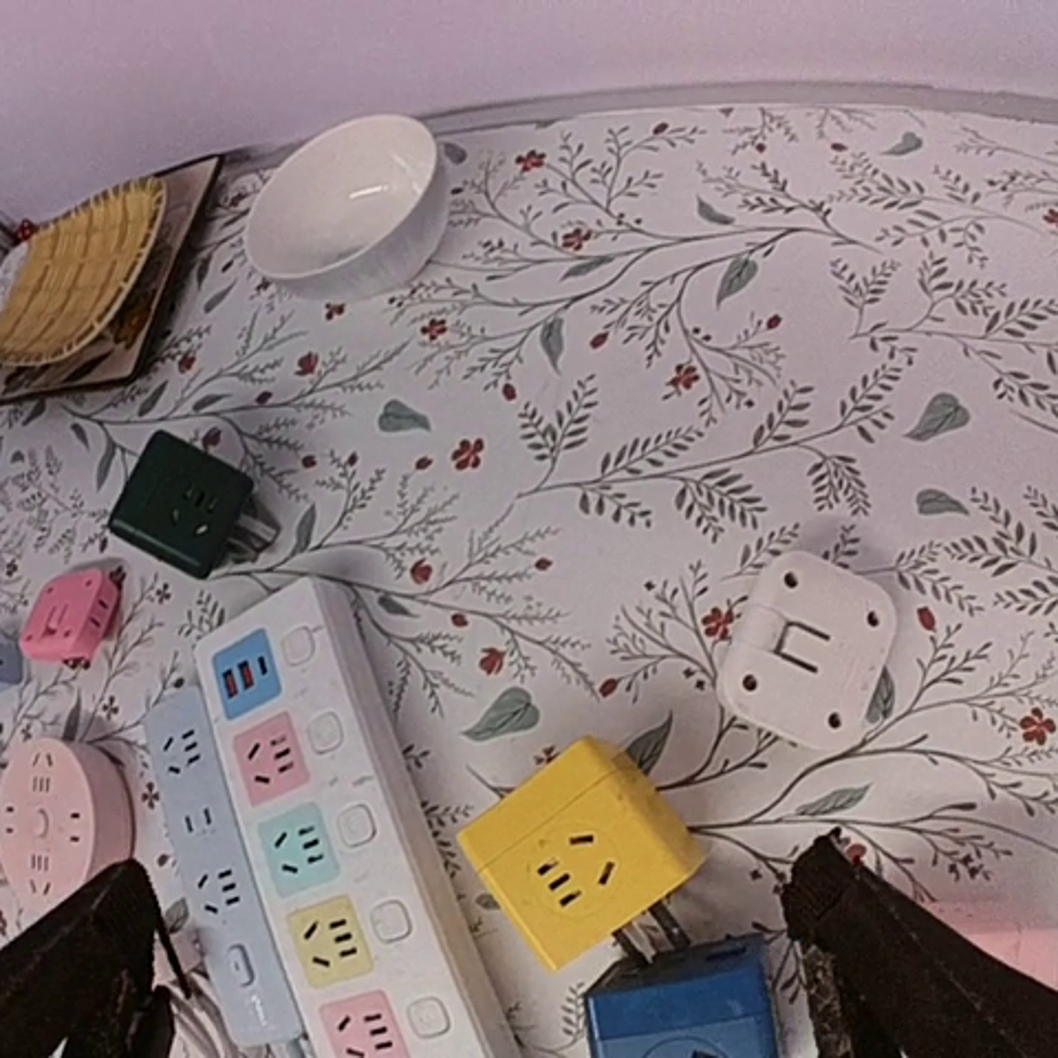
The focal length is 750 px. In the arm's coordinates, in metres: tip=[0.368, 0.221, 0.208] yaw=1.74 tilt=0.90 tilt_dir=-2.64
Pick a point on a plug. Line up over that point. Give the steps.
Plug: pixel (583, 847)
Spot straight below the gripper: (648, 851)
Error right in the picture ≈ -0.021 m
Error up in the picture ≈ 0.003 m
Picture right, in the arm's axes = (cos(yaw), sin(yaw)) = (cos(1.74), sin(1.74)) = (-0.168, 0.986)
Picture up, in the arm's axes = (-sin(yaw), cos(yaw)) = (-0.986, -0.168)
Move = error right · picture right + error up · picture up = -0.021 · (-0.168, 0.986) + 0.003 · (-0.986, -0.168) = (0.001, -0.021) m
New position = tip + move = (0.368, 0.221) + (0.001, -0.021) = (0.369, 0.200) m
Distance to move = √(0.001² + (-0.021)²) = 0.021 m
Lined up before the move (within 0.02 m)? 0.021 ≥ 0.02, so no
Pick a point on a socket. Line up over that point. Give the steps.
Socket: pixel (327, 935)
Spot straight below the gripper: (648, 851)
Error right in the picture ≈ -0.136 m
Error up in the picture ≈ -0.036 m
Picture right, in the arm's axes = (cos(yaw), sin(yaw)) = (cos(1.74), sin(1.74)) = (-0.168, 0.986)
Picture up, in the arm's axes = (-sin(yaw), cos(yaw)) = (-0.986, -0.168)
Move = error right · picture right + error up · picture up = -0.136 · (-0.168, 0.986) + (-0.036) · (-0.986, -0.168) = (0.058, -0.128) m
New position = tip + move = (0.368, 0.221) + (0.058, -0.128) = (0.426, 0.093) m
Distance to move = √(0.058² + (-0.128)²) = 0.141 m
Lined up before the move (within 0.02 m)? 0.141 ≥ 0.02, so no
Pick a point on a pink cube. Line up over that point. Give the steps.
Pink cube: pixel (73, 616)
Spot straight below the gripper: (648, 851)
Error right in the picture ≈ -0.319 m
Error up in the picture ≈ 0.120 m
Picture right, in the arm's axes = (cos(yaw), sin(yaw)) = (cos(1.74), sin(1.74)) = (-0.168, 0.986)
Picture up, in the arm's axes = (-sin(yaw), cos(yaw)) = (-0.986, -0.168)
Move = error right · picture right + error up · picture up = -0.319 · (-0.168, 0.986) + 0.120 · (-0.986, -0.168) = (-0.065, -0.335) m
New position = tip + move = (0.368, 0.221) + (-0.065, -0.335) = (0.303, -0.114) m
Distance to move = √((-0.065)² + (-0.335)²) = 0.341 m
Lined up before the move (within 0.02 m)? 0.341 ≥ 0.02, so no
